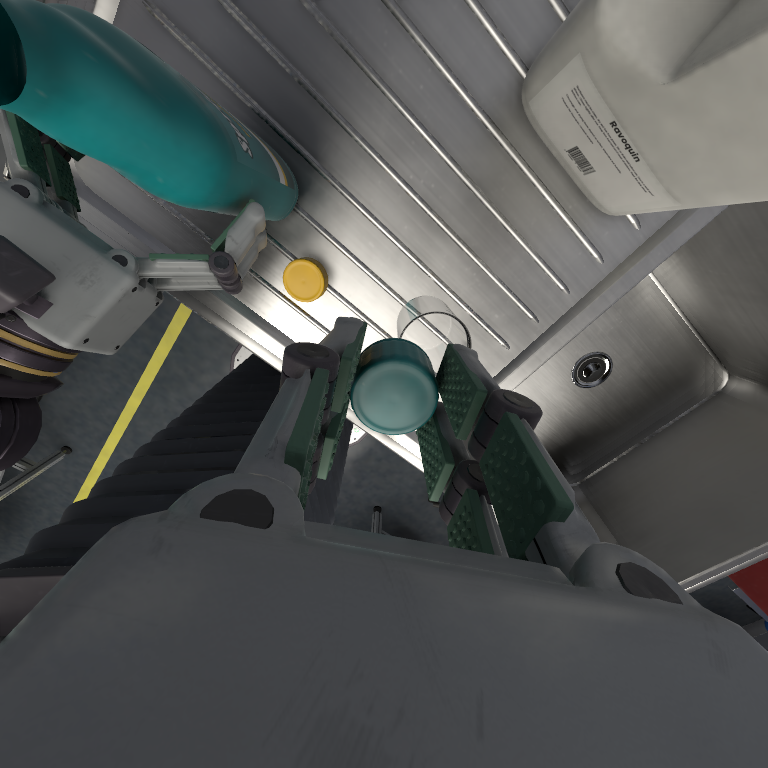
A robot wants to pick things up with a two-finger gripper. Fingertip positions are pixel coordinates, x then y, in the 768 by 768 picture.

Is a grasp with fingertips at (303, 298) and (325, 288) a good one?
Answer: No

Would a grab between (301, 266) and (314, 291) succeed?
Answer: No

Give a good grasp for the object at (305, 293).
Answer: [[292, 250], [322, 306]]

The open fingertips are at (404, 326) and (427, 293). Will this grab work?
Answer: No

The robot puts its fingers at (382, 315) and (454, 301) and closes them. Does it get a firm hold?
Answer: No

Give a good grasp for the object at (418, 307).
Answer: [[412, 289], [422, 328]]

